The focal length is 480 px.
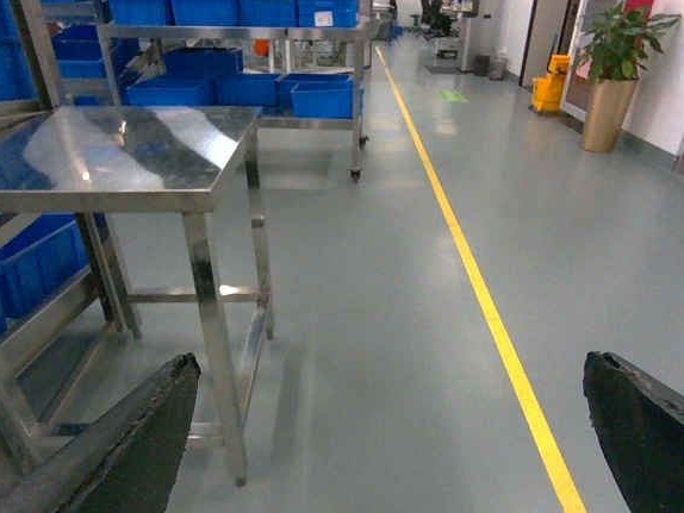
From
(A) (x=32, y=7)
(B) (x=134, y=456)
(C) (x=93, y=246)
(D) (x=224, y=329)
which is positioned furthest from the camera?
(C) (x=93, y=246)

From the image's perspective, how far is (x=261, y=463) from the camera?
1220 mm

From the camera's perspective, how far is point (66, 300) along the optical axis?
141.5 cm

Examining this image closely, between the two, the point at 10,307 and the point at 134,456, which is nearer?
the point at 134,456

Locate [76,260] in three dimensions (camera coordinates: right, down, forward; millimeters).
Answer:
(-863, 12, 1564)

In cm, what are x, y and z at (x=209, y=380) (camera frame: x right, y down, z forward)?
(-41.3, 38.8, 148.9)

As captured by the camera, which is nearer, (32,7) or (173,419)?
(173,419)

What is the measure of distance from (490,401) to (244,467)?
73.0 centimetres

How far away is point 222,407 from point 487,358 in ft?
3.050

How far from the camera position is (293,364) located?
5.087 ft

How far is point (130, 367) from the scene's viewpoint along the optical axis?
1.534 meters

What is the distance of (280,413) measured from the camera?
136.8 centimetres

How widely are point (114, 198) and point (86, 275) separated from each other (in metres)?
0.895

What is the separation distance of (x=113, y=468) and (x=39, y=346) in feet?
4.831

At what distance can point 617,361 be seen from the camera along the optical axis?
9.6 cm

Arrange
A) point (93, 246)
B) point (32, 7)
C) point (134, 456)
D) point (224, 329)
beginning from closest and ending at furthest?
point (134, 456), point (224, 329), point (32, 7), point (93, 246)

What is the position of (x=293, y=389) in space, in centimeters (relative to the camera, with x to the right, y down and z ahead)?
(-14.6, 40.7, 145.1)

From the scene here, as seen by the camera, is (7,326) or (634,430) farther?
(7,326)

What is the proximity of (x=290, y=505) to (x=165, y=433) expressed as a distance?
3.873ft

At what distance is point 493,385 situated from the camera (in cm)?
147.3

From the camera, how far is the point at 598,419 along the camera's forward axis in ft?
0.311

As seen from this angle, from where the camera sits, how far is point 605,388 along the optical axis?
3.64 inches

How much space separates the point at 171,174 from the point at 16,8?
0.736 m
